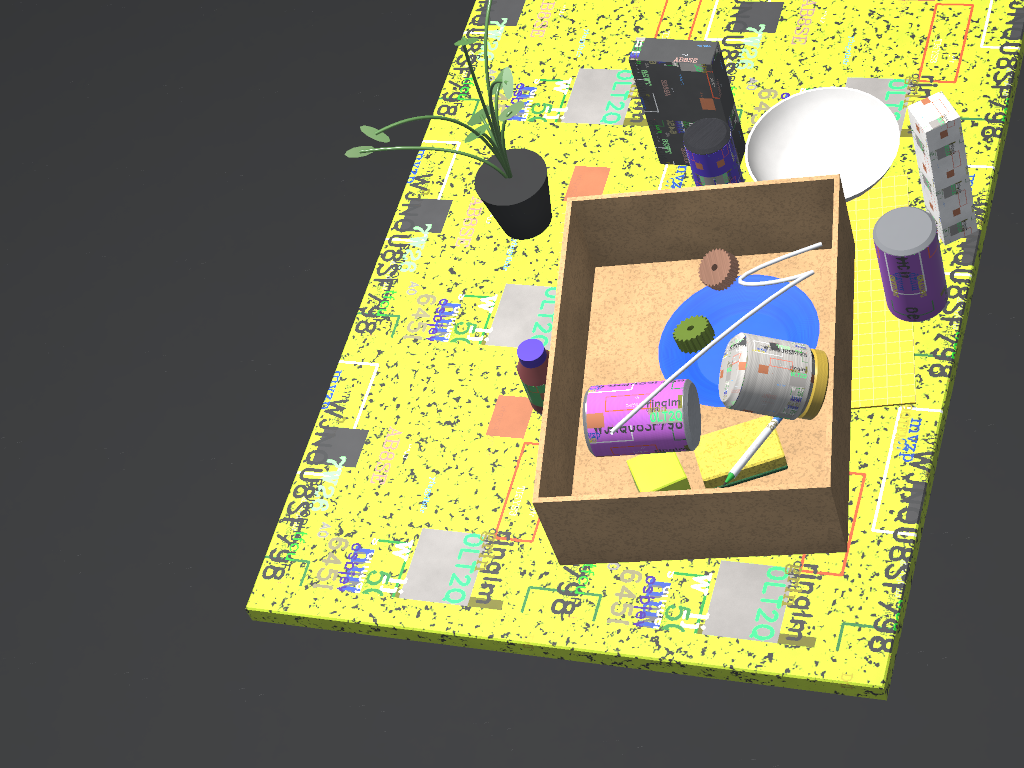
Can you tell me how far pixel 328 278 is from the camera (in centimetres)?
404.1

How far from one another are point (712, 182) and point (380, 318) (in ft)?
1.372

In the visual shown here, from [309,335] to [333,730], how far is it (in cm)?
75.1

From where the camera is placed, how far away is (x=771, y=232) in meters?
2.650

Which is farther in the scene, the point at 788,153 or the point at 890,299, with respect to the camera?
the point at 788,153

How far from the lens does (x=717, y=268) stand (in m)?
2.613

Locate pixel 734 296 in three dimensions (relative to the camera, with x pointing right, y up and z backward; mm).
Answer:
(243, 96, -2627)

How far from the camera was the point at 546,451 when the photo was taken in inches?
96.91

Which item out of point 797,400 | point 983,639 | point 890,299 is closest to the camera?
point 797,400

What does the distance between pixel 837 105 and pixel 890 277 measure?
0.309 metres

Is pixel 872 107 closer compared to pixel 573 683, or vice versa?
pixel 872 107

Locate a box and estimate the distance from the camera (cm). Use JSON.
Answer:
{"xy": [682, 92], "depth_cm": 268.8}

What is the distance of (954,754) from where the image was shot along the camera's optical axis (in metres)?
3.244

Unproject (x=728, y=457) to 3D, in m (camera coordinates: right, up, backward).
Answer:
(0.225, -0.076, -2.500)

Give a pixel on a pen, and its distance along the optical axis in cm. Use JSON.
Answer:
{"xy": [752, 449], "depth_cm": 247.6}

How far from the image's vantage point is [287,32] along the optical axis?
442.7cm

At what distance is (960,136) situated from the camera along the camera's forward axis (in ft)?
8.235

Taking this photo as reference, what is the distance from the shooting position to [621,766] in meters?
3.359

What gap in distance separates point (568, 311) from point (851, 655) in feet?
1.627
